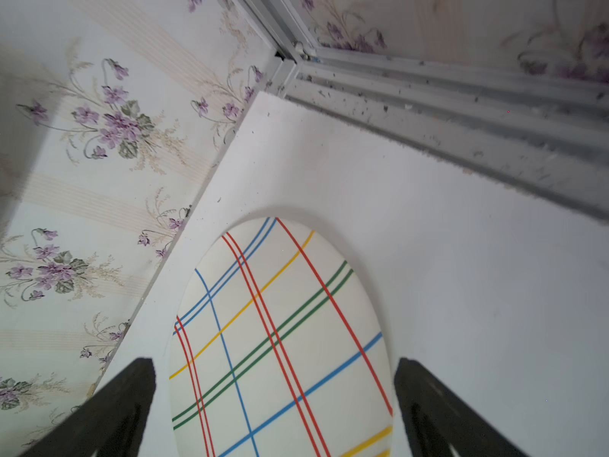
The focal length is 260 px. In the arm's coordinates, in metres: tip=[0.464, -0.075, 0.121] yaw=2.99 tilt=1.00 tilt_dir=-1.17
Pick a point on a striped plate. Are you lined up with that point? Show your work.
Striped plate: pixel (294, 392)
Where the gripper would land if it went straight down: (374, 351)
Error right in the image: about -0.068 m
Error up in the image: about -0.034 m
Image right, in the arm's axes = (cos(yaw), sin(yaw)) = (cos(2.99), sin(2.99)) = (-0.989, 0.151)
Image up, in the arm's axes = (-sin(yaw), cos(yaw)) = (-0.151, -0.989)
Move = error right * image right + error up * image up = -0.068 * (-0.989, 0.151) + (-0.034) * (-0.151, -0.989) = (0.072, 0.023) m
New position = tip + move = (0.464, -0.075) + (0.072, 0.023) = (0.536, -0.052) m
Distance to move = sqrt(0.072^2 + 0.023^2) = 0.076 m
Lined up (within 0.02 m)? 0.076 >= 0.02, so no
